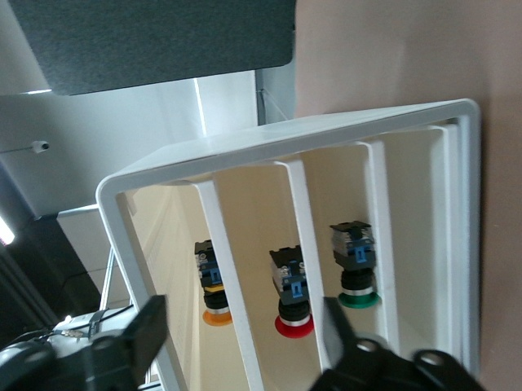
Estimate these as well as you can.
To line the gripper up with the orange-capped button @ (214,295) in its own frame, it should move 1.4 inches left and 1.5 inches down.
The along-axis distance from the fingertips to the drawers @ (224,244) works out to 2.8 inches.
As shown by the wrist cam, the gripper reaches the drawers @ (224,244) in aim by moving up.
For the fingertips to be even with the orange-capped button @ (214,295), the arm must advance 4.9 inches.
